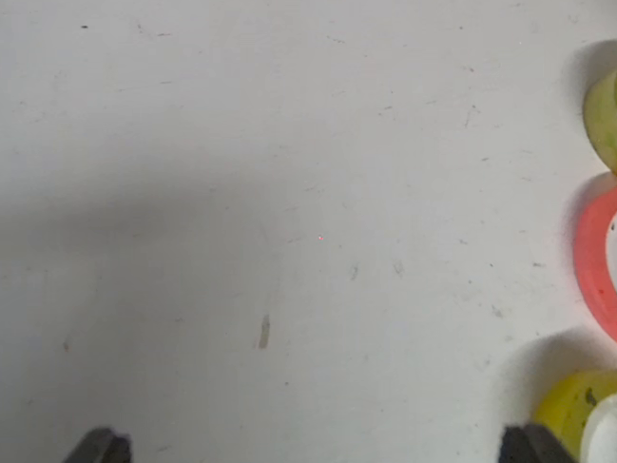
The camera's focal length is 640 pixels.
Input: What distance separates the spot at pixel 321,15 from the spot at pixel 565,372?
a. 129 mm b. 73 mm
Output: a
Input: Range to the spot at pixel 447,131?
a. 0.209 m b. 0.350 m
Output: a
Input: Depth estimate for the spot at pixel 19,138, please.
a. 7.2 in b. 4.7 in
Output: a
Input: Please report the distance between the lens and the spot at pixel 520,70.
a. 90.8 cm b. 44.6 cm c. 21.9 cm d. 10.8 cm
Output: c
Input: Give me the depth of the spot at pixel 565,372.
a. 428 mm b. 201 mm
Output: b
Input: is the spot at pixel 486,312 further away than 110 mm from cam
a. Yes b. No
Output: a
